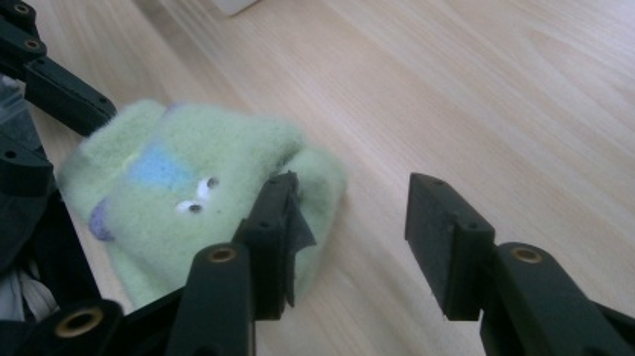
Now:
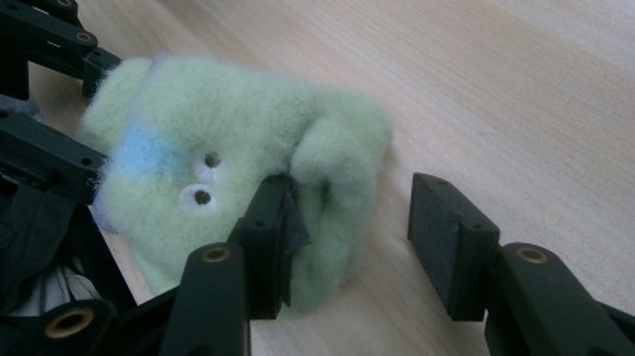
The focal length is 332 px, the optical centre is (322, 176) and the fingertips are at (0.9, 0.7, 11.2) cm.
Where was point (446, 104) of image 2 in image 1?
[395, 167]
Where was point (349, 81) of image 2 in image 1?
[320, 136]
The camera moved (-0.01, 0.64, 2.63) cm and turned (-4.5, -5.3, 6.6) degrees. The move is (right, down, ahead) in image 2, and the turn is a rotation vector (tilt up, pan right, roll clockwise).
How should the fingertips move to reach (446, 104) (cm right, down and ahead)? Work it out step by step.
Match in image 1: (395, 167)
Lens distortion: small
With the camera's turn undone = (395, 167) rotated by (4.5, 5.3, -6.6) degrees = (425, 130)
Shift in y = 130 - 104 = 26 px
Pixels from centre = 130 - 176 = -46 px
Depth = (focal length * move down - pixels from centre * move ahead) / shift = (332 * 0.64 - (-46) * 2.63) / 26 = (212.48 - (-120.98)) / 26 = 333.46 / 26 = 12.8 cm
Right of the camera = (x - centre x) * depth / focal length = (446 - 322) * 12.8 / 332 = 4.8 cm
Down from the camera = (y - centre y) * depth / focal length = (104 - 176) * 12.8 / 332 = -2.8 cm
From the fingertips = (right, down, depth) - fingertips = (4.8, -2.8, 12.8) - (0.9, 0.7, 11.2) = (3.9, -3.5, 1.6) cm
Would the fingertips close on that exact spot? no
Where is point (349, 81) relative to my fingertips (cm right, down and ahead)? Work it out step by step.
Match in image 1: (320, 136)
Lens distortion: small
With the camera's turn undone = (320, 136) rotated by (4.5, 5.3, -6.6) degrees = (345, 108)
Shift in y = 108 - 81 = 27 px
Pixels from centre = 108 - 176 = -68 px
Depth = (focal length * move down - pixels from centre * move ahead) / shift = (332 * 0.64 - (-68) * 2.63) / 27 = (212.48 - (-178.84)) / 27 = 391.32 / 27 = 14.5 cm
Right of the camera = (x - centre x) * depth / focal length = (349 - 322) * 14.5 / 332 = 1.2 cm
Down from the camera = (y - centre y) * depth / focal length = (81 - 176) * 14.5 / 332 = -4.1 cm
From the fingertips = (right, down, depth) - fingertips = (1.2, -4.1, 14.5) - (0.9, 0.7, 11.2) = (0.3, -4.8, 3.3) cm
Would the fingertips close on that exact spot? no
